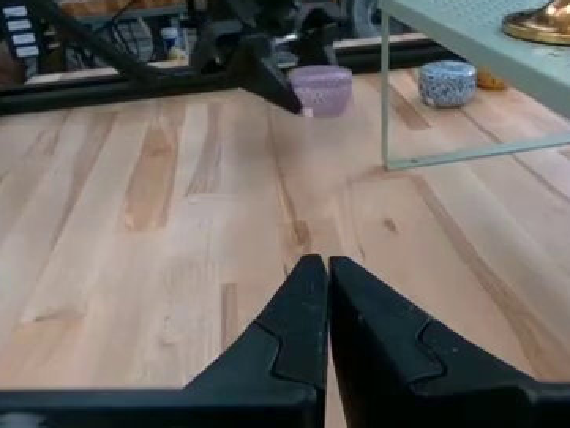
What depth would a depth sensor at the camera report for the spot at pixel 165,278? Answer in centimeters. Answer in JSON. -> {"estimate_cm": 35.4}
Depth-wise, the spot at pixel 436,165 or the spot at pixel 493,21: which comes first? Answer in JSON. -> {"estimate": "spot at pixel 493,21"}
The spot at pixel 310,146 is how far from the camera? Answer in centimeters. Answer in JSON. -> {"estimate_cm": 50.9}
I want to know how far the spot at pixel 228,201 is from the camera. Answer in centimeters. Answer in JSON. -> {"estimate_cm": 43.3}
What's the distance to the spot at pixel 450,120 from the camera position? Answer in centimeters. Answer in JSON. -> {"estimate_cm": 53.2}
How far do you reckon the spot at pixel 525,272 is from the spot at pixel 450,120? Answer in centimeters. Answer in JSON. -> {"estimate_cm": 24.6}
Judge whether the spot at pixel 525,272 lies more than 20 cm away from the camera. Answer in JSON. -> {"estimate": true}
